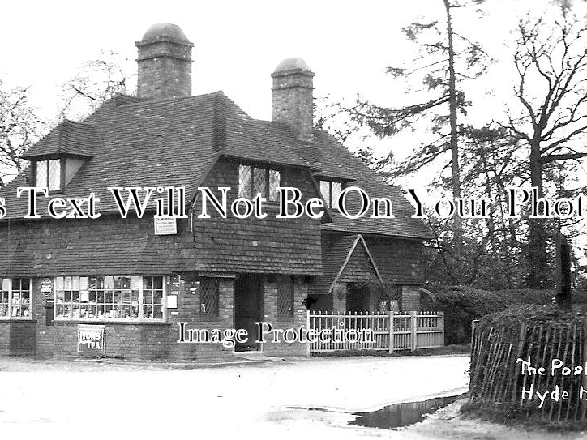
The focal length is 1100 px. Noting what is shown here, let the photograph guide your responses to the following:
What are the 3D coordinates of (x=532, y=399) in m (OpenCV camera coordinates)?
(3.25, 2.44, 15.02)

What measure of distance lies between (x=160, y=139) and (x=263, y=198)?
3.73 meters

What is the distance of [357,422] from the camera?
54.0ft

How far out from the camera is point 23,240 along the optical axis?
35059mm

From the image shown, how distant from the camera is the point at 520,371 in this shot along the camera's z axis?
1535 centimetres

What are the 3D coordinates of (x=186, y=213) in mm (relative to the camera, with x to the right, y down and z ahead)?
(-2972, -181, 30524)

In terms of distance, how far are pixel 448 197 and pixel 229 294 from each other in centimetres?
1446

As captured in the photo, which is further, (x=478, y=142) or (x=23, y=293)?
(x=478, y=142)

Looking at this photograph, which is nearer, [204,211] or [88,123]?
[204,211]

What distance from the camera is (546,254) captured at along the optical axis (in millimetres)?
41909

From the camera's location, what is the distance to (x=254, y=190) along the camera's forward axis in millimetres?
32913

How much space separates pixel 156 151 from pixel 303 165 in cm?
452

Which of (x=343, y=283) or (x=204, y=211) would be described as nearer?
(x=204, y=211)

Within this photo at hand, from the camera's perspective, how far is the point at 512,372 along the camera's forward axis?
50.8 ft

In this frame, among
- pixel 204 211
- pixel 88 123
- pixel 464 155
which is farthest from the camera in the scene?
pixel 464 155

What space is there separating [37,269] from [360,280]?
11614 mm

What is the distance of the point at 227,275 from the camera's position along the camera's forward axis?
31.1 metres

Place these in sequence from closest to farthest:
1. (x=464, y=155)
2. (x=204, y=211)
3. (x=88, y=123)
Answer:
1. (x=204, y=211)
2. (x=88, y=123)
3. (x=464, y=155)

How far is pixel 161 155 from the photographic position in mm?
32875

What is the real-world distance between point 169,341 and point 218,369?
2.46 meters

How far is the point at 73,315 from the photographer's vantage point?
32.9 metres

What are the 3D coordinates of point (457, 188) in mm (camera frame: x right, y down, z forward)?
(6398, -1233, 42878)

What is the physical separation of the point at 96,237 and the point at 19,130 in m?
15.2
